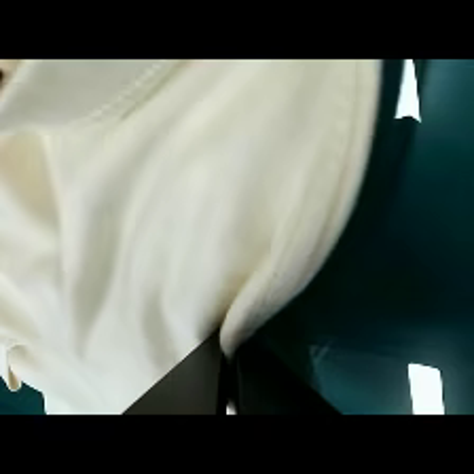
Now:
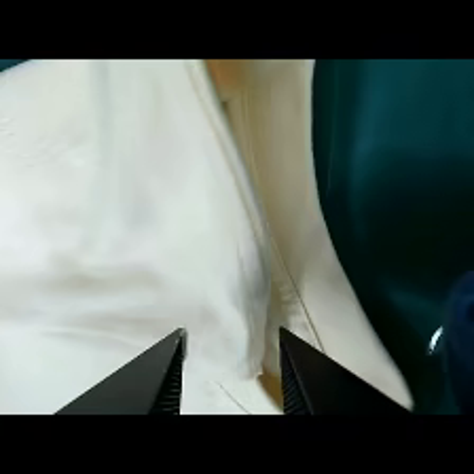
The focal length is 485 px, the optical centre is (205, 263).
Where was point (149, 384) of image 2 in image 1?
on the gripper
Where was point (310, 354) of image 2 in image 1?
on the gripper
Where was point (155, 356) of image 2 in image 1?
on the gripper
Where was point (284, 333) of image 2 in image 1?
on the gripper
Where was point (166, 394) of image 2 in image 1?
on the gripper
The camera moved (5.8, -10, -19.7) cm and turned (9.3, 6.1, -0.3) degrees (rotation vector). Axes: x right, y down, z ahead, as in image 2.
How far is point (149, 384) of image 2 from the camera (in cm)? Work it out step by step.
In image 1: it moves with the camera, so can't triangulate
Estimated depth: about 12.4 cm
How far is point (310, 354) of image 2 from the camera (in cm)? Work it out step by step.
In image 1: it moves with the camera, so can't triangulate
Estimated depth: about 14.0 cm
